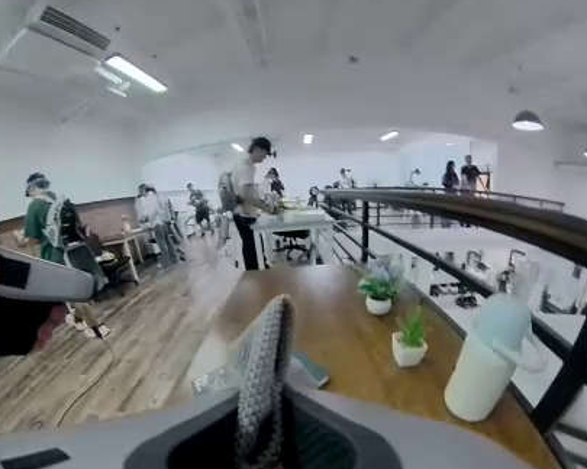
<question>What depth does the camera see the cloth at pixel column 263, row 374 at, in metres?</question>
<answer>approx. 0.07 metres</answer>
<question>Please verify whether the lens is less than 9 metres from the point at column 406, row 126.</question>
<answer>yes</answer>
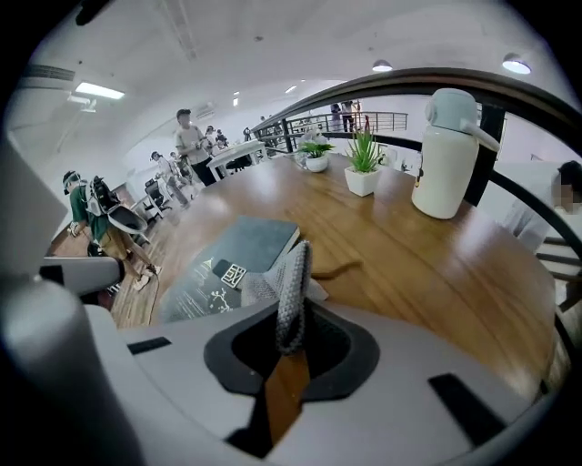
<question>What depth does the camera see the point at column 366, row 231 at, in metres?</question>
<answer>approx. 0.17 metres</answer>
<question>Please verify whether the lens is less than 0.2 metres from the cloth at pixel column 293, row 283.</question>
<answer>yes</answer>
